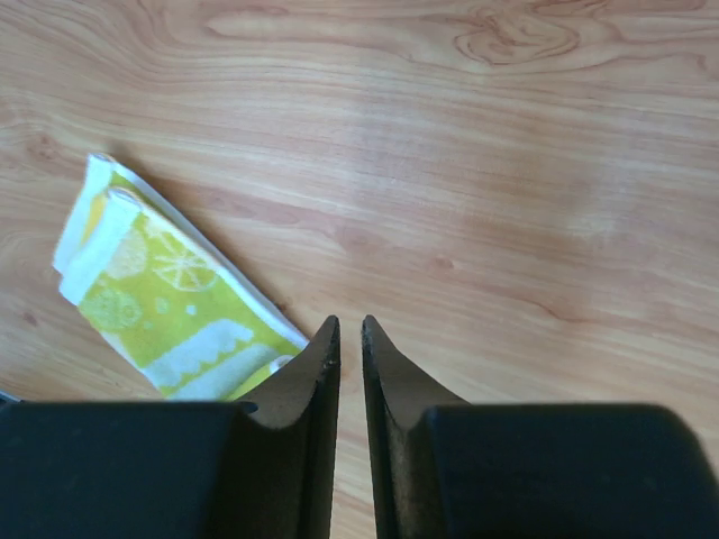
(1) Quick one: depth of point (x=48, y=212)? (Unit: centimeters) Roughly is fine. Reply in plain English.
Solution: 31 centimetres or so.
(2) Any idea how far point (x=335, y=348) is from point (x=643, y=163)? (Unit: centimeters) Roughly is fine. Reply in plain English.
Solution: Somewhere around 14 centimetres.
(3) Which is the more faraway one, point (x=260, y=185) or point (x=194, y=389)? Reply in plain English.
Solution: The farther one is point (x=194, y=389).
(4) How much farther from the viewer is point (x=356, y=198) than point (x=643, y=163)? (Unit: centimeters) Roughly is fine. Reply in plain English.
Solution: The gap is 5 centimetres.
